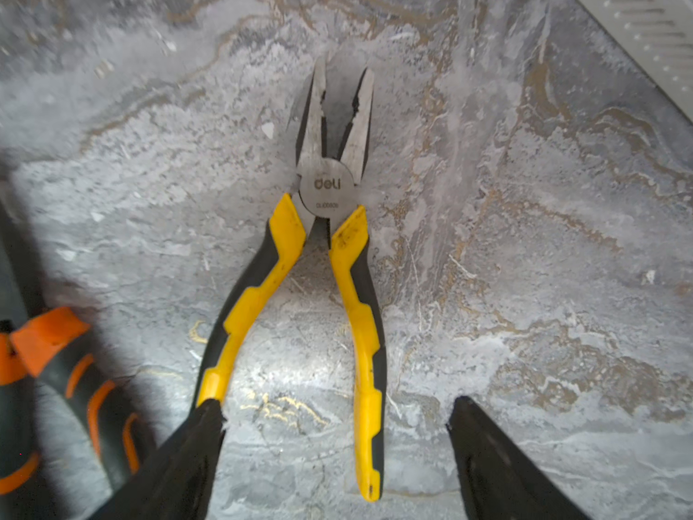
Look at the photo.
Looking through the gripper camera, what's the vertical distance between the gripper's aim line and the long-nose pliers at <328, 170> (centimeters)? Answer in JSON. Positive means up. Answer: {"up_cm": 5.6}
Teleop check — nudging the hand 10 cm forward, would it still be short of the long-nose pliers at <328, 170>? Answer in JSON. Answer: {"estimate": false}
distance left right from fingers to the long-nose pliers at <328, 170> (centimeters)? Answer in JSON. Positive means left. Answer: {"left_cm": 0.6}
